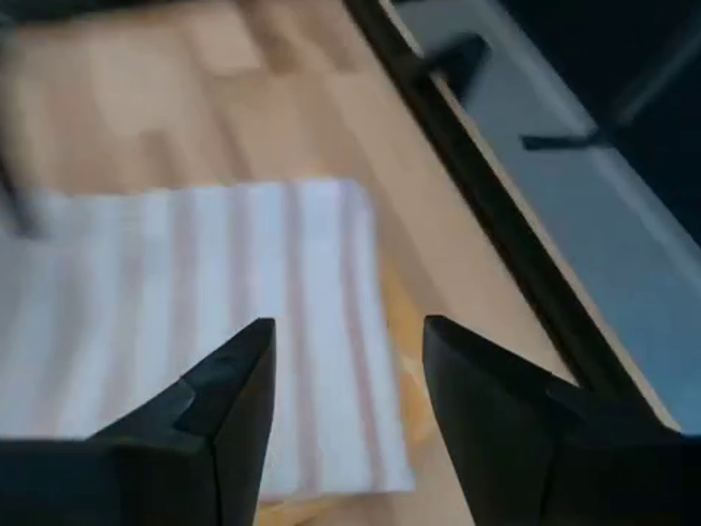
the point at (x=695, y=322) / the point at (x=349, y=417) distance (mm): 1254
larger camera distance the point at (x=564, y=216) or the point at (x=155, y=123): point at (x=564, y=216)
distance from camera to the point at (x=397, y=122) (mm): 377
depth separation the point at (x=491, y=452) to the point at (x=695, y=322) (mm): 1120
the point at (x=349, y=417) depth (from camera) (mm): 248
